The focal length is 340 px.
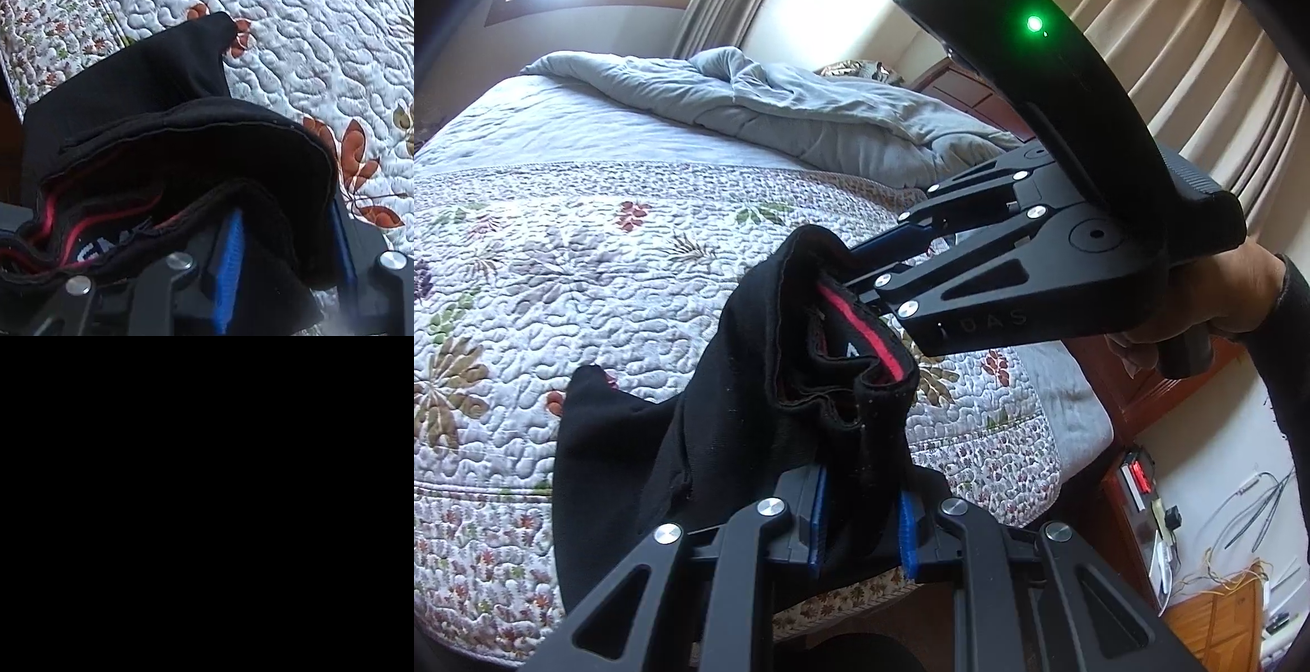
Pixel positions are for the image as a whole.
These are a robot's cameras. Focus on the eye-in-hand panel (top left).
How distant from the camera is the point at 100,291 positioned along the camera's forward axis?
8.2cm

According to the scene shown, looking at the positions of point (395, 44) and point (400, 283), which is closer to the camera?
point (400, 283)

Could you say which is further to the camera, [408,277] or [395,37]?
[395,37]

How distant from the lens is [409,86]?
1.024ft

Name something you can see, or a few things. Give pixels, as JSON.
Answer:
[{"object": "pants", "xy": [174, 107]}]

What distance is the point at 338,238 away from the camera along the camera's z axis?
88mm

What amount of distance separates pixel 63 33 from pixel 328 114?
1.047 feet

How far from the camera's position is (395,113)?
31.2 cm

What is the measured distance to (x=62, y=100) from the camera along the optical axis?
0.339 m

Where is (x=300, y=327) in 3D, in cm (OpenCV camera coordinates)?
(8.6, 16.6, 30.9)

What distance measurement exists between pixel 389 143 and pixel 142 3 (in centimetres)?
31.6

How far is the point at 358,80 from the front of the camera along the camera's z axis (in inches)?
12.47

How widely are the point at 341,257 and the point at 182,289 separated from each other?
0.041m

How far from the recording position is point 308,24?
329 mm

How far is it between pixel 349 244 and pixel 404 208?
0.895ft

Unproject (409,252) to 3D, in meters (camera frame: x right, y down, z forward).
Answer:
(0.202, 0.096, 0.297)

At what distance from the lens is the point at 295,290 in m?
0.308

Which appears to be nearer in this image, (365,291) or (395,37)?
(365,291)
